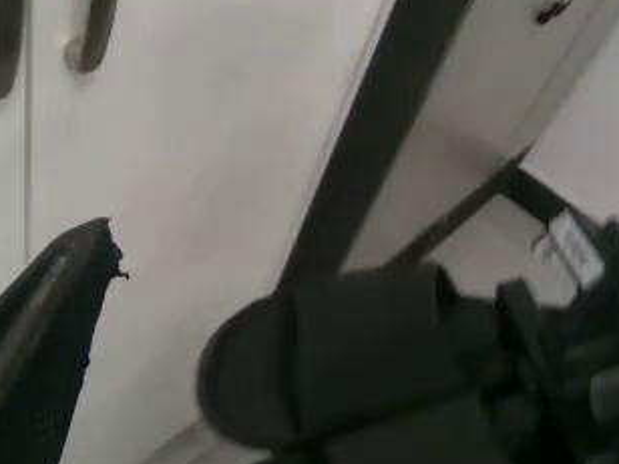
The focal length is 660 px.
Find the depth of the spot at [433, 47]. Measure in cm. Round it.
about 61 cm
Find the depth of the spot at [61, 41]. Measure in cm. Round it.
about 28 cm
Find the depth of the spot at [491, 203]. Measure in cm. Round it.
about 149 cm
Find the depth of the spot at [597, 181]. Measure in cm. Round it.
about 137 cm
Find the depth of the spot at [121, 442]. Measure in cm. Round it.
about 65 cm
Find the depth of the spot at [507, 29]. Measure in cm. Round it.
about 76 cm
